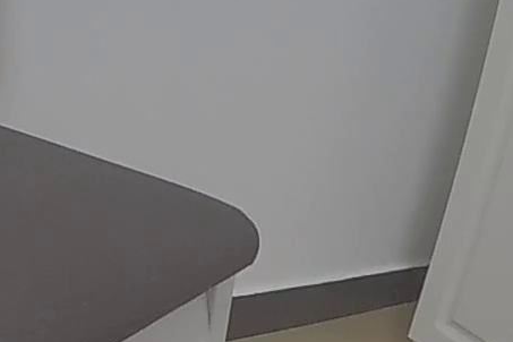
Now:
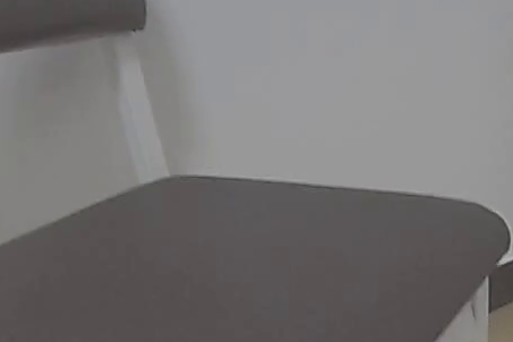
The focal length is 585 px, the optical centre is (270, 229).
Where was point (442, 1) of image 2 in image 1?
[287, 17]
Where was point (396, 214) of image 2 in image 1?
[149, 198]
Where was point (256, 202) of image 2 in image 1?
[17, 155]
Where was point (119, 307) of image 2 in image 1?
out of view
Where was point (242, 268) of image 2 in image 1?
out of view
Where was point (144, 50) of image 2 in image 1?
out of view
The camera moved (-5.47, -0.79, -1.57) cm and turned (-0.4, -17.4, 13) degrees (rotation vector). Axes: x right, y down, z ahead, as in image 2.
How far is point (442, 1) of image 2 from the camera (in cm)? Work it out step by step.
Match in image 1: (287, 17)
Lens distortion: too large to triangulate
Estimated depth ≈ 83.0 cm
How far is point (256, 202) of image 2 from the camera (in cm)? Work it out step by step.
Match in image 1: (17, 155)
Lens distortion: too large to triangulate
Estimated depth ≈ 47.5 cm
